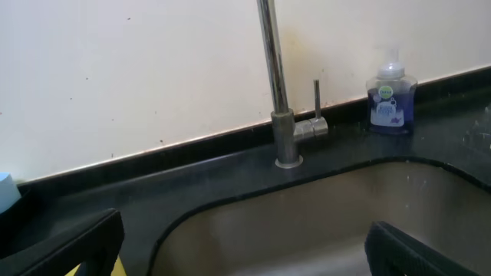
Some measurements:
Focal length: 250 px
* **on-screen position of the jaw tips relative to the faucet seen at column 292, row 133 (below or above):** below
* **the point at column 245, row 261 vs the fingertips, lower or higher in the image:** lower
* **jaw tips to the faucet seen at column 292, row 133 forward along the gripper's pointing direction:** 31 cm
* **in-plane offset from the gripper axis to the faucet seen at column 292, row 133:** 8 cm to the right; 11 cm down
